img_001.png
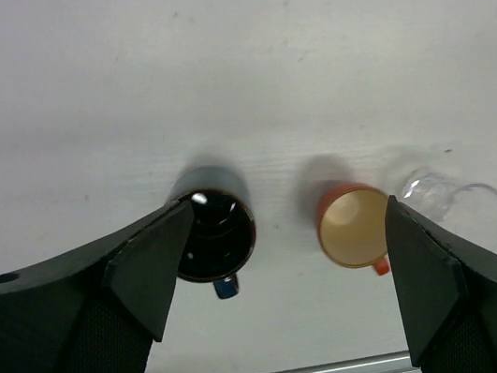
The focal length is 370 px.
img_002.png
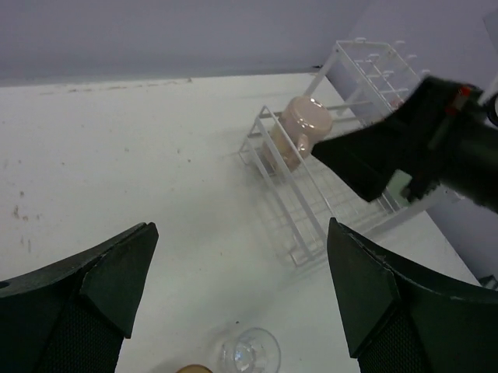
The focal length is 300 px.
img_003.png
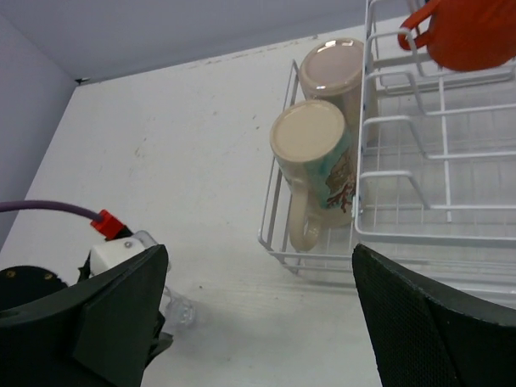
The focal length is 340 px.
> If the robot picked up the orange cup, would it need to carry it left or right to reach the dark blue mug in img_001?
left
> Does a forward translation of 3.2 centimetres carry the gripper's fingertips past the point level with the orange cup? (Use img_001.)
No.
